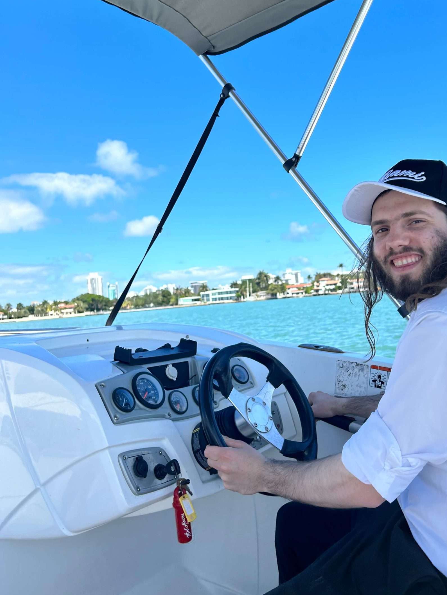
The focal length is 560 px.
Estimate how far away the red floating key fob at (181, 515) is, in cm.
141.8
